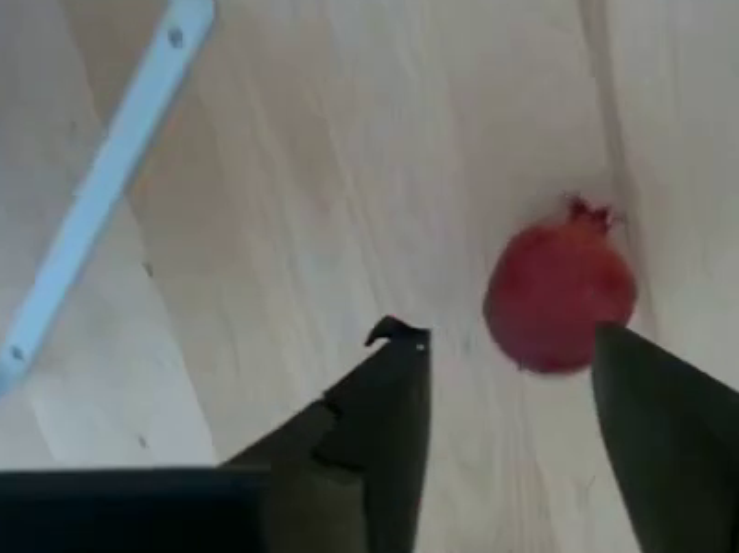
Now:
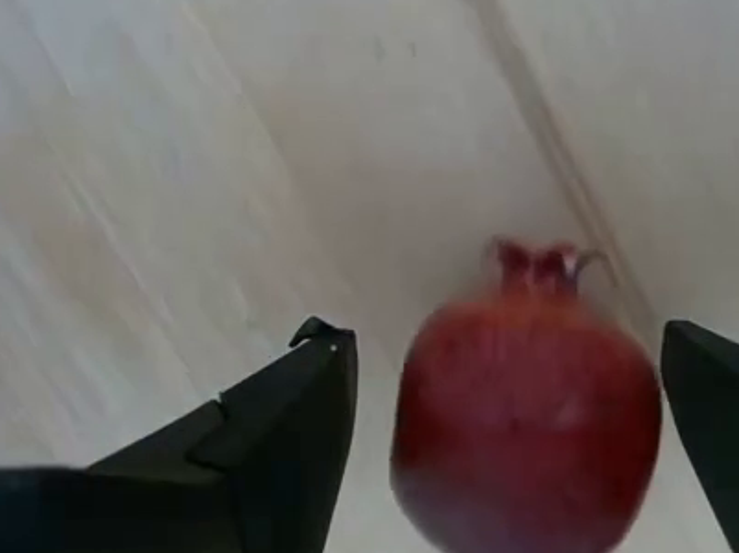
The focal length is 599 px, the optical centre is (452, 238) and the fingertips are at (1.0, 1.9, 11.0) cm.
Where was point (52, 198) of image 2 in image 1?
[303, 100]
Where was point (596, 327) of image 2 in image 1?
[613, 255]
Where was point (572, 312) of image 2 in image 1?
[604, 243]
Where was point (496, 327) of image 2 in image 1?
[560, 241]
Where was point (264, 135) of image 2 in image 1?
[448, 102]
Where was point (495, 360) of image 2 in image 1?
[556, 257]
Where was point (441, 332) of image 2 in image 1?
[532, 233]
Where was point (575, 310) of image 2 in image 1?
[606, 242]
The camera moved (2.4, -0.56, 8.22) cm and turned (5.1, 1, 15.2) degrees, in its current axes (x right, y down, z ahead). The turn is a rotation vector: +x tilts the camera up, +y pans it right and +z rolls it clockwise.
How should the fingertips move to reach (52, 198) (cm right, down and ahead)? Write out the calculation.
Match in image 1: (303, 100)
Lens distortion: small
With the camera's turn undone = (303, 100) rotated by (-5.1, -1, -15.2) degrees = (270, 199)
Shift in x = 270 − 52 = 218 px
Pixels from centre = 270 − 452 = -182 px
Depth = (focal length × move right − pixels from centre × move ahead) / shift = (599 × 2.4 − (-182) × 8.22) / 218 = (1437.6 − (-1496.04)) / 218 = 2933.64 / 218 = 13.5 cm
Right of the camera = (x − centre x) × depth / focal length = (52 − 452) × 13.5 / 599 = -9.0 cm
Down from the camera = (y − centre y) × depth / focal length = (198 − 238) × 13.5 / 599 = -0.9 cm
From the fingertips = (right, down, depth) − fingertips = (-9.0, -0.9, 13.5) − (1.0, 1.9, 11.0) = (-10.0, -2.8, 2.5) cm
Between the fingers? no
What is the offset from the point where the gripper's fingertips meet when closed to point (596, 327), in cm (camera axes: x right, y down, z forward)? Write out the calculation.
Match in image 1: (613, 255)
Lens distortion: small
With the camera's turn undone = (613, 255) rotated by (-5.1, -1, -15.2) degrees = (608, 266)
Shift in y = 266 − 327 = -61 px
Pixels from centre = 266 − 238 = 28 px
Depth = (focal length × move down − pixels from centre × move ahead) / shift = (599 × (-0.56) − 28 × 8.22) / (-61) = (-335.44 − 230.16) / (-61) = -565.6 / (-61) = 9.3 cm
Right of the camera = (x − centre x) × depth / focal length = (596 − 452) × 9.3 / 599 = 2.2 cm
Down from the camera = (y − centre y) × depth / focal length = (327 − 238) × 9.3 / 599 = 1.4 cm
From the fingertips = (right, down, depth) − fingertips = (2.2, 1.4, 9.3) − (1.0, 1.9, 11.0) = (1.2, -0.5, -1.7) cm
Between the fingers? maybe
